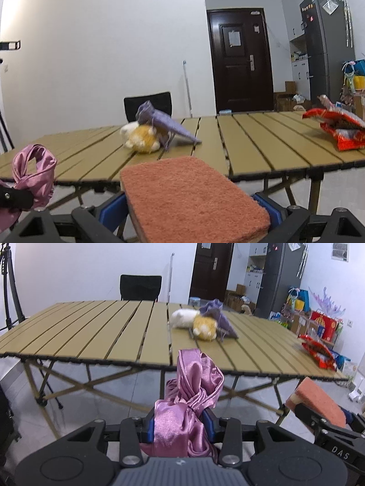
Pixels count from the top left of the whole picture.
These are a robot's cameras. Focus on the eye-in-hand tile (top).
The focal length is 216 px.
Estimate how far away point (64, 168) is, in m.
0.371
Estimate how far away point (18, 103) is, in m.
2.067
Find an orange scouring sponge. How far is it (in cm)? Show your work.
Pixel: (190, 201)
Edge pixels: (130, 208), (256, 201)
Span in the image = √((256 - 130)² + (208 - 201)²) = 126 px
True span ≈ 6.6 cm
Depth = focal length × true span / span in the image = 216 × 6.6 / 126 = 11.3 cm
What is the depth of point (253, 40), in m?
3.761
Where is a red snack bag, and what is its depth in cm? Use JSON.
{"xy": [341, 132], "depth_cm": 31.4}
